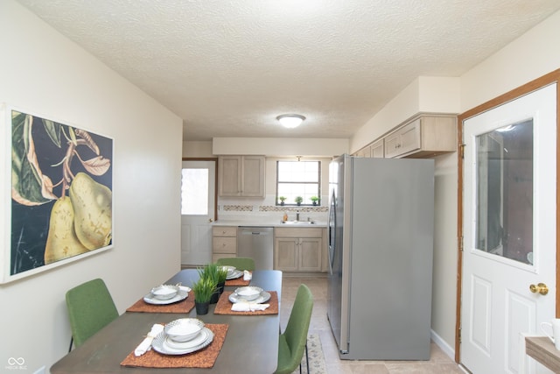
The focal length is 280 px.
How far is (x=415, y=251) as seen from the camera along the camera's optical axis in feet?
8.03

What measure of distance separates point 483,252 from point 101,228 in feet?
9.47

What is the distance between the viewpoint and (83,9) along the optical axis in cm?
155

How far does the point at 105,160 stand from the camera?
2199 millimetres

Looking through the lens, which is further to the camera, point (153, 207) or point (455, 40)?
point (153, 207)

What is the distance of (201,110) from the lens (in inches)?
135

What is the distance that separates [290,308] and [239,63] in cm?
279

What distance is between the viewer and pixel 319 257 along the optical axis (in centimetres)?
481

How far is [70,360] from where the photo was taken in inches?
45.4

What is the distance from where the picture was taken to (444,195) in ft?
8.54

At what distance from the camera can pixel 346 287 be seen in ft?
8.02

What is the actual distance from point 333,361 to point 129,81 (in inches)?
120

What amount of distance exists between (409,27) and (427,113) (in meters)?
0.94

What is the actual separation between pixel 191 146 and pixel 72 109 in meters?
3.52

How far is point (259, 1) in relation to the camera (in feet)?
4.81

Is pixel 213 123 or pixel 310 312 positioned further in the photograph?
pixel 213 123

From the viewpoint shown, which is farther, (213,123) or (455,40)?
(213,123)

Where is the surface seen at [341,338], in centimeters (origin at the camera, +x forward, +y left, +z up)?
(246, -53, -131)

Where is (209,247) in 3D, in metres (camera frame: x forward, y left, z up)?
(5.33, 1.32, -1.13)

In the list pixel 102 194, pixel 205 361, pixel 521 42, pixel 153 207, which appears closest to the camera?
pixel 205 361

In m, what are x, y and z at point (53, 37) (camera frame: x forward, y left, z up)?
(1.75, 1.40, 0.92)

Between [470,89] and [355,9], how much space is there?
137 centimetres

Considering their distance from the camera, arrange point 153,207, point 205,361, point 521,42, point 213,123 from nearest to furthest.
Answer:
1. point 205,361
2. point 521,42
3. point 153,207
4. point 213,123
